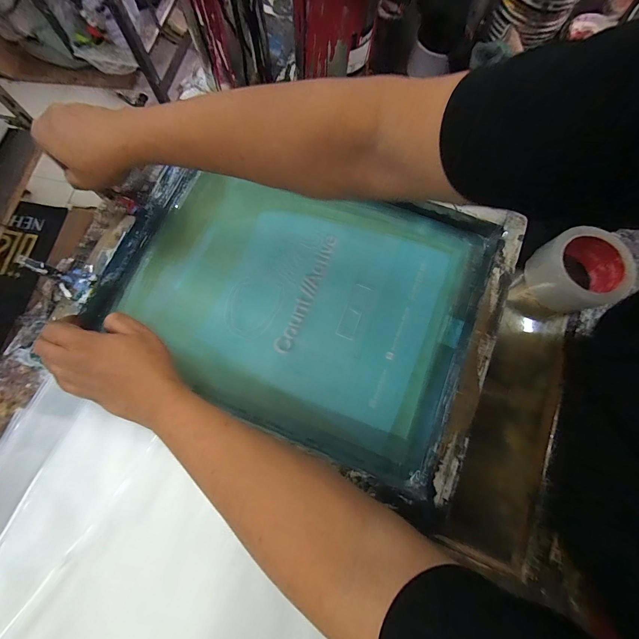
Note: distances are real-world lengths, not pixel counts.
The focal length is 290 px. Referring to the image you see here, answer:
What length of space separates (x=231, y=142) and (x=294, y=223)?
17.4 cm

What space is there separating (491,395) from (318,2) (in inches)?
24.24

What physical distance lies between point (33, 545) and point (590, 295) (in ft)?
2.277

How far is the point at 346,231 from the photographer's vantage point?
0.412 m

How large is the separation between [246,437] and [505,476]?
429 millimetres

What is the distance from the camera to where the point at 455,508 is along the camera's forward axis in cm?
43.9

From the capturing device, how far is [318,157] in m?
0.231

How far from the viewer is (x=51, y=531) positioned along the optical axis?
12.67 inches

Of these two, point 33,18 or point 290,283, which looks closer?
point 290,283

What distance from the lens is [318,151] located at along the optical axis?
22.7cm

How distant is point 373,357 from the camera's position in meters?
0.374

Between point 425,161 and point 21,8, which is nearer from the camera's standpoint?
point 425,161

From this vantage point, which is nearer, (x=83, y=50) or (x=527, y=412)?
(x=527, y=412)

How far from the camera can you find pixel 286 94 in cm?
22.0

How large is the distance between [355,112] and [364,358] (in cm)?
26.2

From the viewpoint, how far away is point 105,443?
1.197 feet

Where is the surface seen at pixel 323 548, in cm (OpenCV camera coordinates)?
(0.3, 16.1, 20.3)

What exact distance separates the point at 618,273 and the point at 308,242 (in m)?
0.402

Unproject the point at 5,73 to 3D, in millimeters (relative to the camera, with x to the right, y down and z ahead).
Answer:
(-1666, -1304, 1538)

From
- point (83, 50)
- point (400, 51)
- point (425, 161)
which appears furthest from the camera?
point (83, 50)

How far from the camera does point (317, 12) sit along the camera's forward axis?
341 mm

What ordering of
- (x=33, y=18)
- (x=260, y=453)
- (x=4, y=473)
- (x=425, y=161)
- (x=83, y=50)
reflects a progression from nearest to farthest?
(x=425, y=161)
(x=260, y=453)
(x=4, y=473)
(x=83, y=50)
(x=33, y=18)

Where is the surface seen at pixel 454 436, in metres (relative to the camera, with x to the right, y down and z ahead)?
(0.152, 0.131, 0.325)
